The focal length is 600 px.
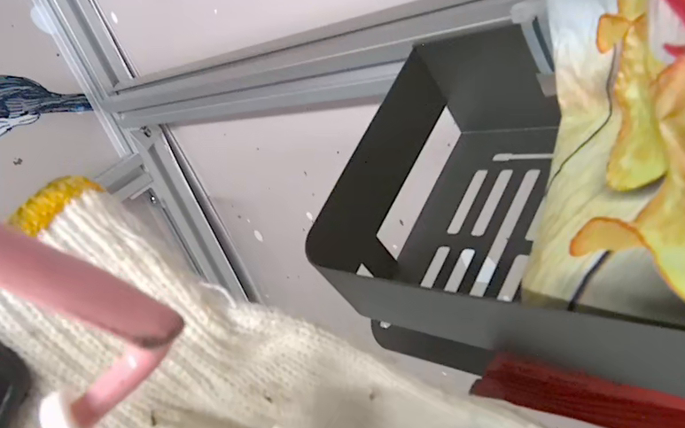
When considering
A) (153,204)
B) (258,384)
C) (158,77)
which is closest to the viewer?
(258,384)

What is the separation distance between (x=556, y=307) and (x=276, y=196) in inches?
16.58

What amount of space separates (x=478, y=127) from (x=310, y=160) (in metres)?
0.220

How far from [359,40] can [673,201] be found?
217 millimetres

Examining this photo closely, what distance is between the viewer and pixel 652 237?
16.5 centimetres

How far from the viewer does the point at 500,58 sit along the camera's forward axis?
0.944 ft

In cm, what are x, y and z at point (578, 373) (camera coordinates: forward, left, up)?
(19.1, -7.6, -4.9)

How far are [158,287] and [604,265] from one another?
0.124 m

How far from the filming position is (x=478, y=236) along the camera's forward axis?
282 millimetres

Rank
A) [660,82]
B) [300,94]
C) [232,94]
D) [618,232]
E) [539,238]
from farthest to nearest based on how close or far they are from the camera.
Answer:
[232,94] → [300,94] → [539,238] → [618,232] → [660,82]

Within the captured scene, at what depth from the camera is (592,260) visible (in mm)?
177

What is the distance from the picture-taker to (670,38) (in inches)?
5.79

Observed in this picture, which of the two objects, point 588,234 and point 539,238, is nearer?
point 588,234

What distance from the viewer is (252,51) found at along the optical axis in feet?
1.419

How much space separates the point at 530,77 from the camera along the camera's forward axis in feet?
0.938

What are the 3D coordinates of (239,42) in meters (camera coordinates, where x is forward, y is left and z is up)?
(0.485, 0.081, 0.121)

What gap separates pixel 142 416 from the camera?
12.5cm

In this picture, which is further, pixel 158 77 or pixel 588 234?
pixel 158 77

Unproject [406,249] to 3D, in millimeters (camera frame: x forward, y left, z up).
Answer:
(302, -32, -18)

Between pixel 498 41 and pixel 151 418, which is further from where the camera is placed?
pixel 498 41

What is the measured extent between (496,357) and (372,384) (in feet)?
0.335

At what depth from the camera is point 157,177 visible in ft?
2.077

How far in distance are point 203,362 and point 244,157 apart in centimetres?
46.8
